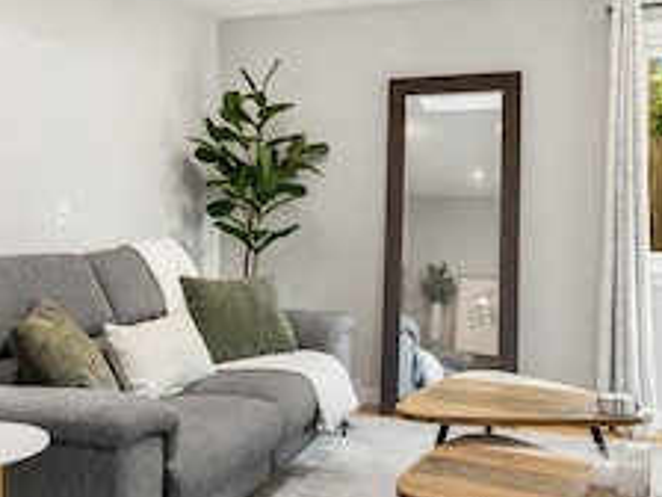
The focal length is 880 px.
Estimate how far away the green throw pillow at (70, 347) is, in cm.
285.9
